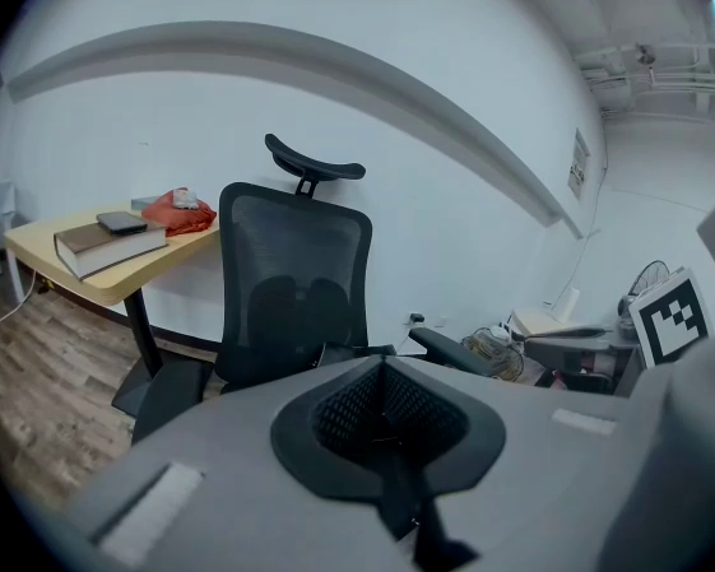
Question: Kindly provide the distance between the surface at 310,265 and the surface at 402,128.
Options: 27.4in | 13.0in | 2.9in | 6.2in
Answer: 27.4in

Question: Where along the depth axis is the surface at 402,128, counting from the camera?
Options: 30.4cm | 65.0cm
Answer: 65.0cm

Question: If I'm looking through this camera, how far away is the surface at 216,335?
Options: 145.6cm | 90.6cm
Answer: 90.6cm

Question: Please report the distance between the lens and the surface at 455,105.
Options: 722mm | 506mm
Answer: 506mm

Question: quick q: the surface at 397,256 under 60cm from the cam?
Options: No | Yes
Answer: No

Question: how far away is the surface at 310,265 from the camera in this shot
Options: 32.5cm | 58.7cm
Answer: 58.7cm

